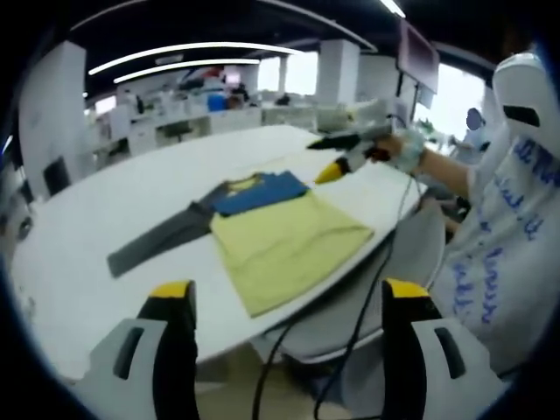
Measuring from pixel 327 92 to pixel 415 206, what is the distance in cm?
431.5

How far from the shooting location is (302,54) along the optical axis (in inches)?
169.79

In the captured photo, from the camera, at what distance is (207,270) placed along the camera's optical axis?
0.339m

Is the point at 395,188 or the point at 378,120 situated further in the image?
the point at 395,188

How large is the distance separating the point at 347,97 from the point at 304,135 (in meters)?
3.702

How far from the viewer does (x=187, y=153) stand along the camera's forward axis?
0.856 m

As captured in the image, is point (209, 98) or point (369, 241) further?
point (209, 98)

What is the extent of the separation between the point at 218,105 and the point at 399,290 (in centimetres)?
282.1

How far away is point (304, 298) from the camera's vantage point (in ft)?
1.016

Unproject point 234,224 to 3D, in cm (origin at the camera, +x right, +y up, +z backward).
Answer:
(-13.4, -4.9, -45.3)

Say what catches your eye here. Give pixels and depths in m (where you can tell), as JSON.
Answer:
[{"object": "long-sleeved garment", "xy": [284, 241], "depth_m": 0.423}, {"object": "white printed shirt", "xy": [507, 236]}, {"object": "white table", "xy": [105, 210]}, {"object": "grey chair", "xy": [350, 306]}, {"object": "blue chest panel", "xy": [262, 191], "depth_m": 0.584}, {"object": "grey sleeve", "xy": [157, 241], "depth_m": 0.380}]

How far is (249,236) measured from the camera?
0.425 m

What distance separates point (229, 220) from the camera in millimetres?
464

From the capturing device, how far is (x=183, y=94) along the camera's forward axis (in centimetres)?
439.1

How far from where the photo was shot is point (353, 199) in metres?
0.590

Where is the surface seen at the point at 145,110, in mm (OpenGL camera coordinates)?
(-4352, 2897, -3901)

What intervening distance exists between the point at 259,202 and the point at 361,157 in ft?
1.075

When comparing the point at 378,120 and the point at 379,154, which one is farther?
the point at 379,154
